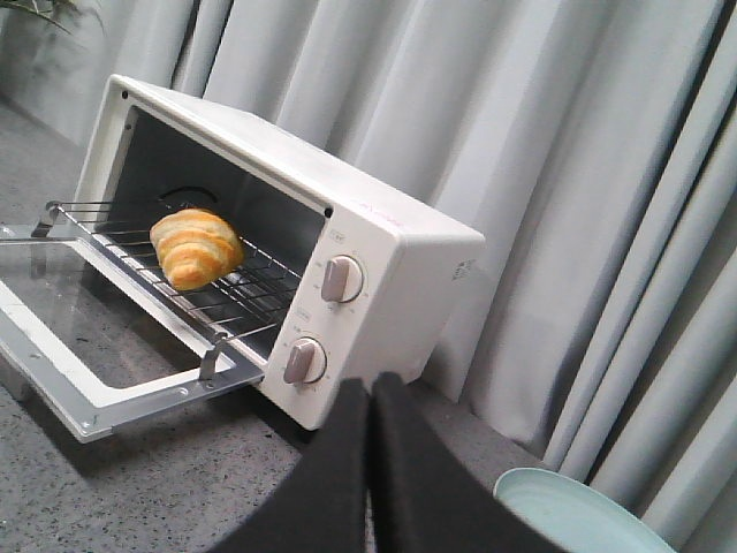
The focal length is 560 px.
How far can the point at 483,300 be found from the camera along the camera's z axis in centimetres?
67.7

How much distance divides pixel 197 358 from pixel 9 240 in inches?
7.95

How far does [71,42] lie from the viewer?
1033mm

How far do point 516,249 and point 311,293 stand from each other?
0.324 metres

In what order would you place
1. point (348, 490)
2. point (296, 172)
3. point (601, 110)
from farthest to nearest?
point (601, 110) → point (296, 172) → point (348, 490)

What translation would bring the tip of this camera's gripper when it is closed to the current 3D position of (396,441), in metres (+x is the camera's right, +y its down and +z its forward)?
(0.003, -0.005, -0.032)

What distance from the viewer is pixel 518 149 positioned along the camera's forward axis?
25.01 inches

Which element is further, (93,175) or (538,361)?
(538,361)

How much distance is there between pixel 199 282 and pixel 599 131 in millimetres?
447

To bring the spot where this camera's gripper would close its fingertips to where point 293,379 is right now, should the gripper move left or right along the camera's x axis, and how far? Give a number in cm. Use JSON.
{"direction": "left", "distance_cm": 6.3}

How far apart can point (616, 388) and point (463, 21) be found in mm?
449

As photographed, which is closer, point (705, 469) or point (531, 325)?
point (705, 469)

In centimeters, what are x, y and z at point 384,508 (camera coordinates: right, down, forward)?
(0.2, 3.6, 8.4)

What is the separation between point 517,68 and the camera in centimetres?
63.0

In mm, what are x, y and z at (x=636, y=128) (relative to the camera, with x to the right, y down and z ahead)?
(276, -142, 595)

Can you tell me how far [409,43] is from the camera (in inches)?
26.39

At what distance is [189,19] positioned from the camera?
864 mm

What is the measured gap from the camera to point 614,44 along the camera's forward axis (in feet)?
2.016

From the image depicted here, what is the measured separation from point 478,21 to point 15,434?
61.2 centimetres

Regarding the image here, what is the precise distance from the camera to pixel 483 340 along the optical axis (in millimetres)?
700

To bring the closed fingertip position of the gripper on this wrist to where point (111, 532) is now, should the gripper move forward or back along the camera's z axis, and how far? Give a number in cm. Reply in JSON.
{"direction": "forward", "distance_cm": 21.2}

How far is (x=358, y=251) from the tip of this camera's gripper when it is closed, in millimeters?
313

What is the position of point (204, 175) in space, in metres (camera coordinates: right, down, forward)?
(-0.201, -0.106, 0.675)

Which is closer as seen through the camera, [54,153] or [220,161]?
[220,161]

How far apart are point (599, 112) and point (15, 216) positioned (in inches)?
26.43

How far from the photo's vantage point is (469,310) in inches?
26.69

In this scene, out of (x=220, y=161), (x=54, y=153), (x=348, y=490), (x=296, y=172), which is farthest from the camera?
(x=54, y=153)
